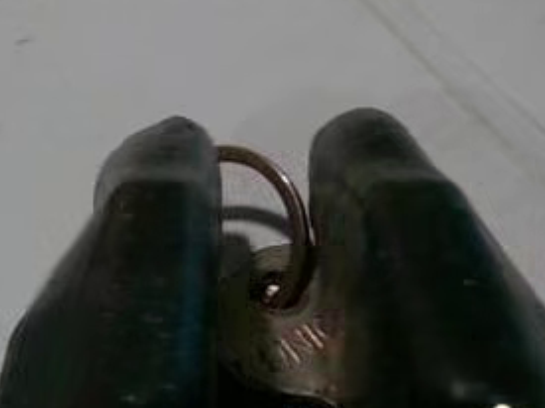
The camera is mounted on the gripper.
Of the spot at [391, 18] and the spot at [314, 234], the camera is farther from the spot at [391, 18].
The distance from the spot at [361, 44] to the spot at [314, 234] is 4 centimeters.
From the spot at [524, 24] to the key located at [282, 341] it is 7 centimeters.
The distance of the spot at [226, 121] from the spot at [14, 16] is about 7 centimeters.
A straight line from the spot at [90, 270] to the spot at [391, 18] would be 9 centimeters long.
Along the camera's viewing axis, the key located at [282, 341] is 10 centimeters out.
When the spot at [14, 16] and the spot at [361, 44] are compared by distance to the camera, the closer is the spot at [361, 44].
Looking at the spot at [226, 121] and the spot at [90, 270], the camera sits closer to the spot at [90, 270].
